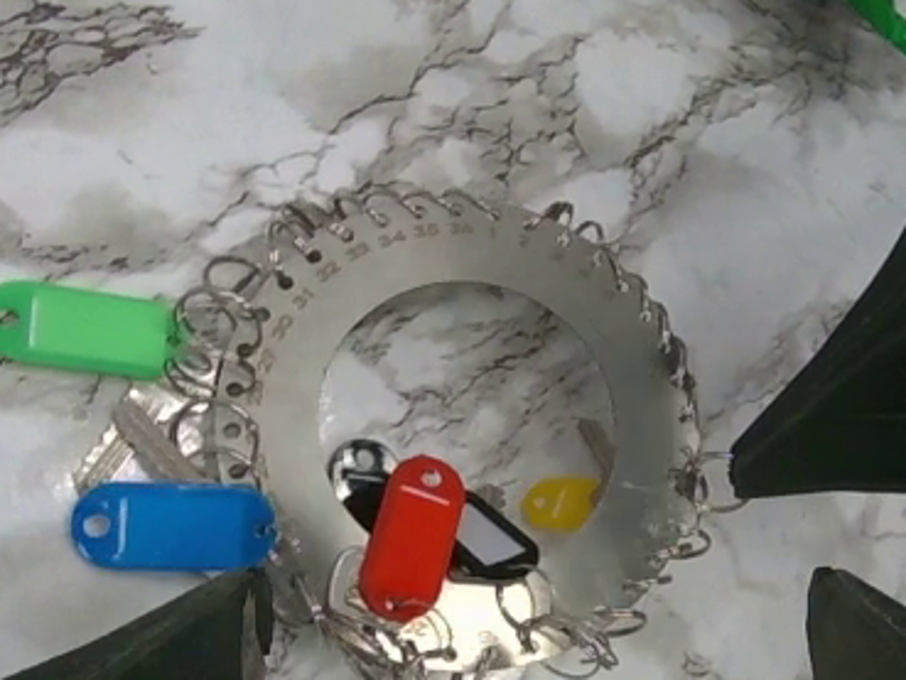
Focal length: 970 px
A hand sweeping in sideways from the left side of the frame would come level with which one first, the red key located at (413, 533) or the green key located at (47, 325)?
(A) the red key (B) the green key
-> B
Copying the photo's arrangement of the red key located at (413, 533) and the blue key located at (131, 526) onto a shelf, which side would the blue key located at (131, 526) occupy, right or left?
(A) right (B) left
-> B
